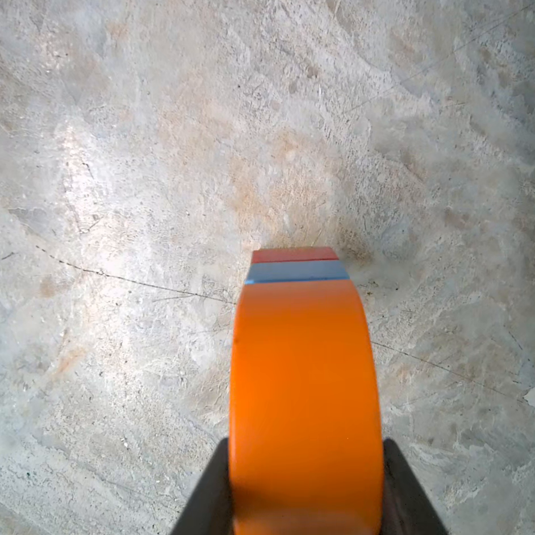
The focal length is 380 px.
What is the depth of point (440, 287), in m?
0.245
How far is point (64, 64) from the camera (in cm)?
20.0
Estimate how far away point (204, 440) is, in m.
0.248
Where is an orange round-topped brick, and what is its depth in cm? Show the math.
Pixel: (304, 383)
Endpoints: (230, 412), (378, 401)
Span in the image = sqrt((378 - 230)**2 + (412 - 401)**2) = 148 px
Real span ~ 3.1 cm
Depth = focal length * real span / span in the image = 380 * 3.1 / 148 = 8.0 cm
